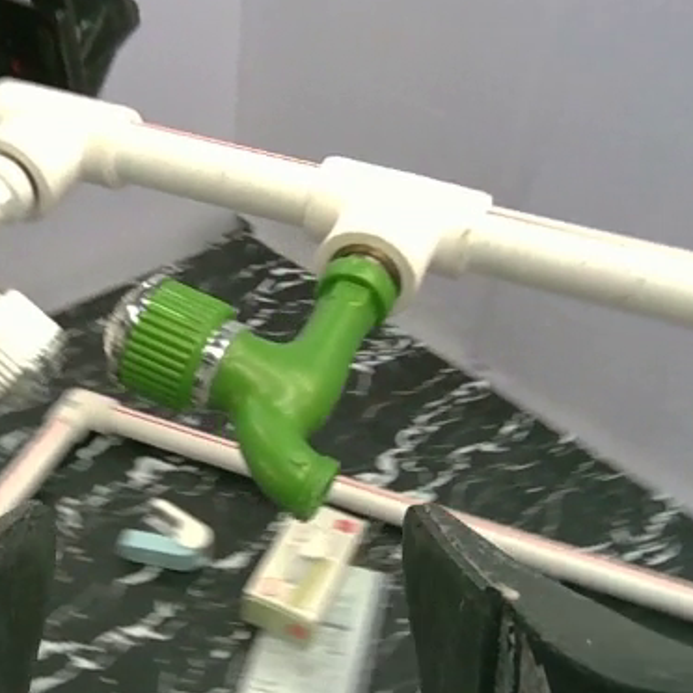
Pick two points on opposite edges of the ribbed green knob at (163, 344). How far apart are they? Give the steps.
Physical size ≈ 3.6 cm
Edges: (140, 396), (189, 287)
Apparent size = √((189 − 140)² + (396 − 287)²) = 120 px
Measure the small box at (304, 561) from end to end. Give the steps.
Physical size ≈ 11.1 cm
Edges: (270, 633), (331, 509)
Apparent size = √((331 − 270)² + (633 − 509)²) = 138 px
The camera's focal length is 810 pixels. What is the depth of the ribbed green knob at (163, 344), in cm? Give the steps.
Distance from the camera = focal length × physical size ÷ apparent size = 810 × 3.6 ÷ 120 = 24.3 cm
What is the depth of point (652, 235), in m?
0.667
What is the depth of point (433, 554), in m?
0.123
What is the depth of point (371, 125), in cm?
83.5
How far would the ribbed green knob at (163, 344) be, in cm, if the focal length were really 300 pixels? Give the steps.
Distance from the camera = focal length × physical size ÷ apparent size = 300 × 3.6 ÷ 120 = 9.0 cm
